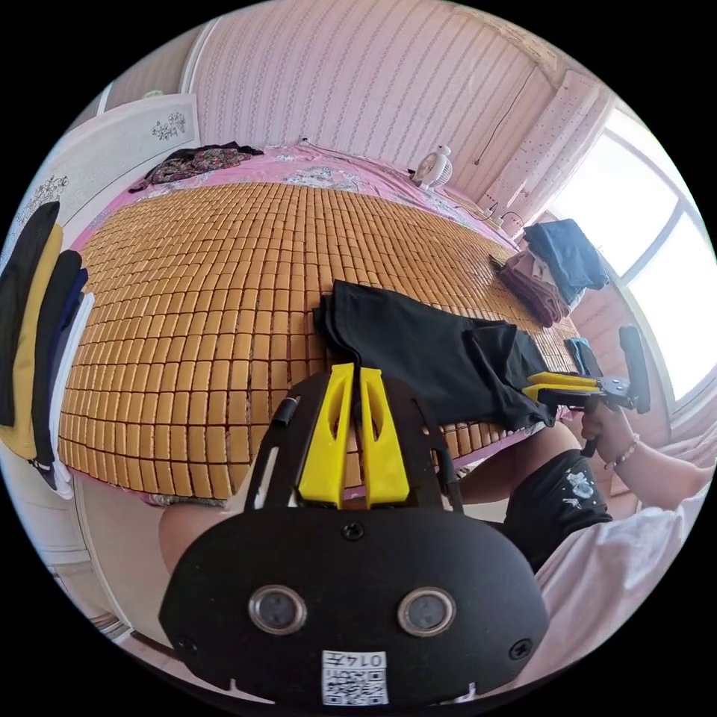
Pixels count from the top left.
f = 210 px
Euclidean distance the woven golden bamboo mat at (202,297) to the surface at (382,295) (cm):
31.2
the woven golden bamboo mat at (202,297) depth from viewpoint (cm):
28.0
estimated depth of the folded black pants at (433,355) (cm):
34.5
which nearer the surface at (328,336) or the surface at (382,295):
surface at (328,336)
true distance the surface at (476,351) to the folded black pants at (433,355) (cm):
9.7
